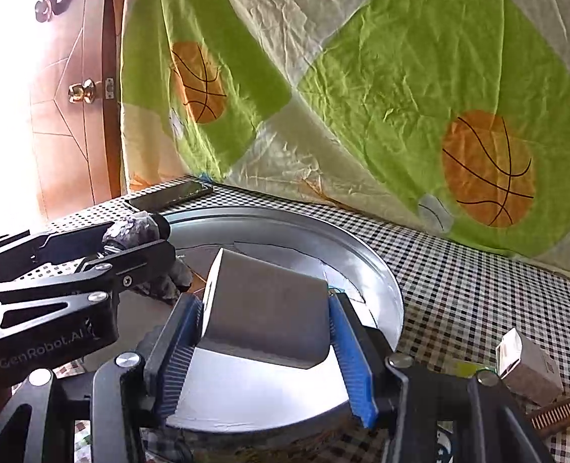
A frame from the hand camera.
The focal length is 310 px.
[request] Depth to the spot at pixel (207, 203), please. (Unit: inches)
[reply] The camera is separated from the spot at pixel (207, 203) by 21 in.
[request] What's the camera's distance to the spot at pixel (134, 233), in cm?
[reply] From the lens, the spot at pixel (134, 233) is about 16 cm away.
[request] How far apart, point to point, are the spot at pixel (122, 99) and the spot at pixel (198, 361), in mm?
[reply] The spot at pixel (122, 99) and the spot at pixel (198, 361) sit about 607 mm from each other.
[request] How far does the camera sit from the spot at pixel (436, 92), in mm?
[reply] From where the picture was taken, the spot at pixel (436, 92) is about 348 mm away.
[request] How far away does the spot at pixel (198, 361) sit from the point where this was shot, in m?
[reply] The camera is separated from the spot at pixel (198, 361) by 0.22 m.
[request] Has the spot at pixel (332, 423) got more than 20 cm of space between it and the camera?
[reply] No
